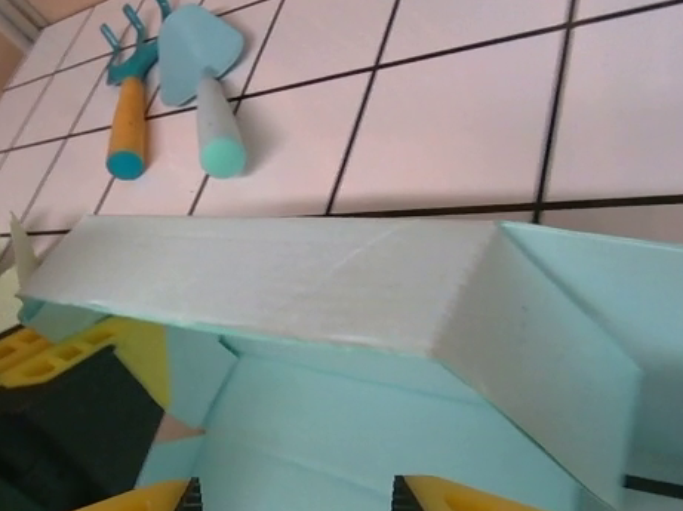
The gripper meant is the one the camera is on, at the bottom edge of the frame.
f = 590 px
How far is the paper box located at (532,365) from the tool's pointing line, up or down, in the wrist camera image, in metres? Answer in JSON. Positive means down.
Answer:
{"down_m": -0.005}
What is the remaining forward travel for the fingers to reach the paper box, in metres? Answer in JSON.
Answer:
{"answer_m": 0.035}
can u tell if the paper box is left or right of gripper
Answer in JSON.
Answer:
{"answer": "right"}
